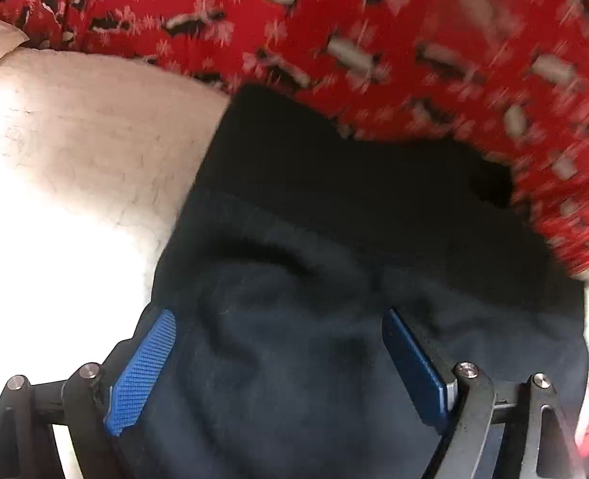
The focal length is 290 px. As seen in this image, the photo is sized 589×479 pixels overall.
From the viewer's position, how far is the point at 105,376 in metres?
0.066

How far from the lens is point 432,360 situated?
8.0 cm

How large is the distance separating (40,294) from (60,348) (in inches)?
1.28

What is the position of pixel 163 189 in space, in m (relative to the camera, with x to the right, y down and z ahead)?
(-0.076, -0.029, 0.157)

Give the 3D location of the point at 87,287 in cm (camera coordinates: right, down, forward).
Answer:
(-11.0, 2.7, 12.7)

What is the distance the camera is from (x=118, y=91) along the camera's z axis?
0.563 ft

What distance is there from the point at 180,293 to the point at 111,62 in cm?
21.1

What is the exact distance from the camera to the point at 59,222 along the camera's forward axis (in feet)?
0.427

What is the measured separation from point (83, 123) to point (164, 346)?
6.47 inches

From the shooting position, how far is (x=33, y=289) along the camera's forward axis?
114 millimetres

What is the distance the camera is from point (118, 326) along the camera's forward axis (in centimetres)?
12.6

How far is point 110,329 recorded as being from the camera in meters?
0.124

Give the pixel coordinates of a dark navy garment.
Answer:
(341, 275)

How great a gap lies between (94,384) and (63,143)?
0.547ft

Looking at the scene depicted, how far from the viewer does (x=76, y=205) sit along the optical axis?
0.137 meters

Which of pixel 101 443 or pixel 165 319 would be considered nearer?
pixel 101 443

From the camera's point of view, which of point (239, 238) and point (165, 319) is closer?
point (165, 319)
